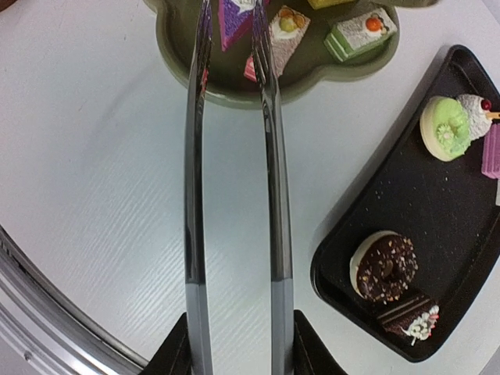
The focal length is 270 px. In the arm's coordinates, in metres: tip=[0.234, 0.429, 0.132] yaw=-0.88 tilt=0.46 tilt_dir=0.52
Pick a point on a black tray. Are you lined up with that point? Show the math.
Black tray: at (437, 211)
Where the gripper would land: (229, 247)
Offset right in the image ~ 0.231 m
Offset up in the image ~ 0.021 m
Image right, in the arm's axes = (cos(yaw), sin(yaw)) = (cos(-0.88), sin(-0.88)) = (0.637, -0.771)
Image up, in the arm's axes = (-sin(yaw), cos(yaw)) = (0.771, 0.637)
Move = offset right * image right + offset up * image up = 0.231 * (0.637, -0.771) + 0.021 * (0.771, 0.637) = (0.163, -0.165) m
New position = tip + move = (0.234, 0.429) + (0.163, -0.165) = (0.397, 0.264) m
Length of the move = sqrt(0.163**2 + (-0.165)**2) = 0.232 m
Lined up (within 0.02 m)? 0.232 >= 0.02, so no
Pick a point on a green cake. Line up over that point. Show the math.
Green cake: at (443, 129)
Where the gripper would land: (229, 247)
Offset right in the image ~ 0.204 m
Offset up in the image ~ 0.104 m
Image right, in the arm's axes = (cos(yaw), sin(yaw)) = (cos(-0.88), sin(-0.88)) = (0.637, -0.771)
Image up, in the arm's axes = (-sin(yaw), cos(yaw)) = (0.771, 0.637)
Move = offset right * image right + offset up * image up = 0.204 * (0.637, -0.771) + 0.104 * (0.771, 0.637) = (0.210, -0.091) m
New position = tip + move = (0.234, 0.429) + (0.210, -0.091) = (0.444, 0.338) m
Length of the move = sqrt(0.210**2 + (-0.091)**2) = 0.229 m
Lined up before the move (within 0.02 m)? 0.229 >= 0.02, so no
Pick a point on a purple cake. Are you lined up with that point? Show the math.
Purple cake: at (232, 16)
Where the gripper would land: (229, 247)
Offset right in the image ~ 0.003 m
Offset up in the image ~ 0.190 m
Image right, in the arm's axes = (cos(yaw), sin(yaw)) = (cos(-0.88), sin(-0.88)) = (0.637, -0.771)
Image up, in the arm's axes = (-sin(yaw), cos(yaw)) = (0.771, 0.637)
Move = offset right * image right + offset up * image up = 0.003 * (0.637, -0.771) + 0.190 * (0.771, 0.637) = (0.148, 0.119) m
New position = tip + move = (0.234, 0.429) + (0.148, 0.119) = (0.382, 0.548) m
Length of the move = sqrt(0.148**2 + 0.119**2) = 0.190 m
Lined up (within 0.02 m)? 0.190 >= 0.02, so no
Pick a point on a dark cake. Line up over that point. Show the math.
Dark cake: at (408, 316)
Where the gripper would land: (229, 247)
Offset right in the image ~ 0.177 m
Offset up in the image ~ -0.084 m
Image right, in the arm's axes = (cos(yaw), sin(yaw)) = (cos(-0.88), sin(-0.88)) = (0.637, -0.771)
Image up, in the arm's axes = (-sin(yaw), cos(yaw)) = (0.771, 0.637)
Move = offset right * image right + offset up * image up = 0.177 * (0.637, -0.771) + (-0.084) * (0.771, 0.637) = (0.048, -0.190) m
New position = tip + move = (0.234, 0.429) + (0.048, -0.190) = (0.282, 0.239) m
Length of the move = sqrt(0.048**2 + (-0.190)**2) = 0.196 m
Lined up before the move (within 0.02 m)? 0.196 >= 0.02, so no
